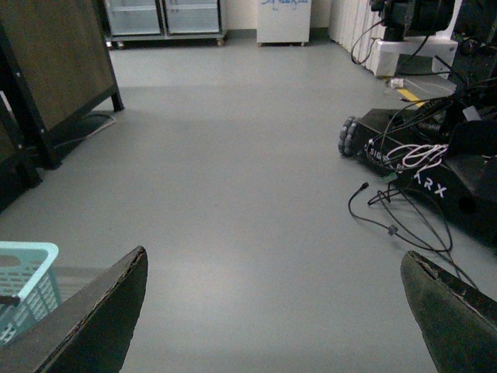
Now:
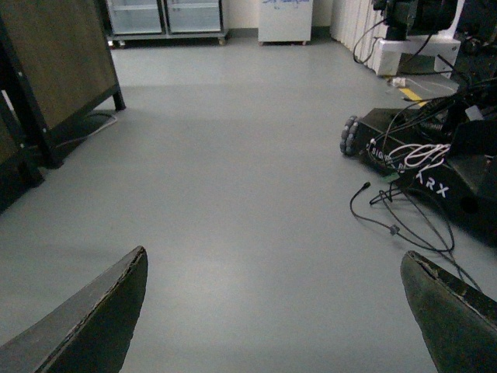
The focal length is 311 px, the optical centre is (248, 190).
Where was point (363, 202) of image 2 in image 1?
[362, 202]
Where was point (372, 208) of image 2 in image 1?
[370, 209]
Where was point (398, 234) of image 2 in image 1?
[397, 234]
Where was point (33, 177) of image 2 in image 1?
[31, 178]
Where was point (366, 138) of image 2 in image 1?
[365, 139]
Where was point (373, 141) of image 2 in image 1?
[371, 141]
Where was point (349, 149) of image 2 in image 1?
[347, 150]
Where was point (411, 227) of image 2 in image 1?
[409, 227]
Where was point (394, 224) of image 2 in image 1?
[393, 224]
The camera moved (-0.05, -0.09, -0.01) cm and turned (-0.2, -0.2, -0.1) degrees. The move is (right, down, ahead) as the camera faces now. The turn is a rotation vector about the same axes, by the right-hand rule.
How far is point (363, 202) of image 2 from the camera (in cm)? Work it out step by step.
Same point in image 1: (362, 202)
Lens distortion: small
With the camera's turn undone = (362, 202) rotated by (0.2, 0.2, 0.1) degrees = (363, 201)
Parallax in y = 201 - 202 = -1 px, too small to triangulate
Depth by eye ~ 94.2 cm
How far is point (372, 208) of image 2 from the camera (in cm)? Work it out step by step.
Same point in image 1: (370, 209)
Lens distortion: small
With the camera's turn undone = (370, 209) rotated by (0.2, 0.2, 0.1) degrees = (371, 208)
Parallax in x = 371 - 372 = -1 px, too small to triangulate
Depth by eye ~ 91.5 cm
